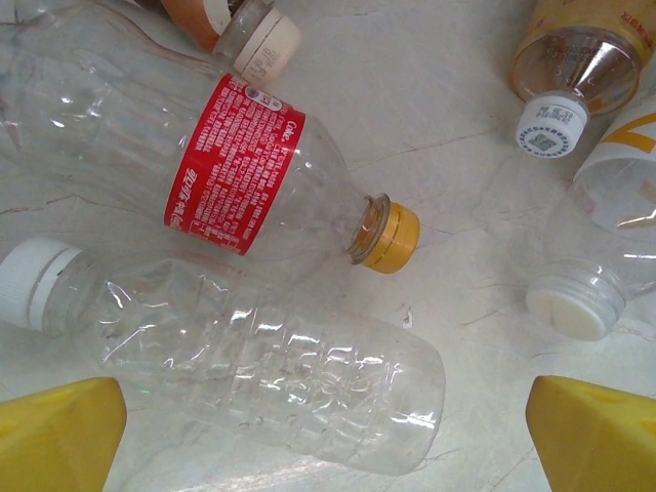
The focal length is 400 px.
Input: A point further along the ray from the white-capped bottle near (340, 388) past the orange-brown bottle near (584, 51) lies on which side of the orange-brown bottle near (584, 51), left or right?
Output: right
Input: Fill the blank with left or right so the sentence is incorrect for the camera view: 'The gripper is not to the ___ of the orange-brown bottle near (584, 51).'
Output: left
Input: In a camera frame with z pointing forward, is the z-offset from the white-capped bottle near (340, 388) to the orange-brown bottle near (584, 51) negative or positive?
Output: positive
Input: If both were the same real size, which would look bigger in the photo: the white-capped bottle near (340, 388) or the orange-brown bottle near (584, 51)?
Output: the white-capped bottle
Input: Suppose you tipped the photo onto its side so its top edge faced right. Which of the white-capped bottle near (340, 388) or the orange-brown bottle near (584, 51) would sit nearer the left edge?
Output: the white-capped bottle
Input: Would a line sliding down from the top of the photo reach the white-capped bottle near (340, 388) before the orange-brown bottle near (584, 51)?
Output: no
